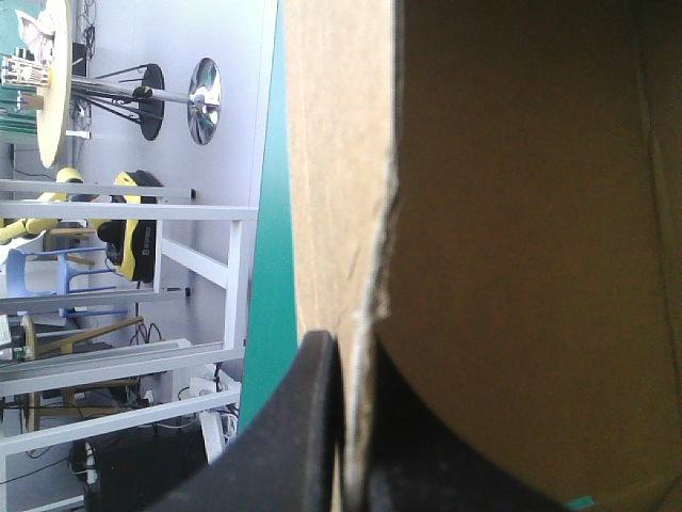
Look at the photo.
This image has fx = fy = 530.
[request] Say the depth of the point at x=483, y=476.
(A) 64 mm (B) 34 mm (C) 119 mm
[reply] A
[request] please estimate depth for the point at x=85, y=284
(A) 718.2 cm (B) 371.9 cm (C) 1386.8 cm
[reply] B
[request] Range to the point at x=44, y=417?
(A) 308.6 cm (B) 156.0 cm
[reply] A
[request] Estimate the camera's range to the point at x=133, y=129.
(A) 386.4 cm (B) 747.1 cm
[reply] A
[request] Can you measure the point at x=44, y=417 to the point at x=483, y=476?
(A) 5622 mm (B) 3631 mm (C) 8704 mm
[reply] B
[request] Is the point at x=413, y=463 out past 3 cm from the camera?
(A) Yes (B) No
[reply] A
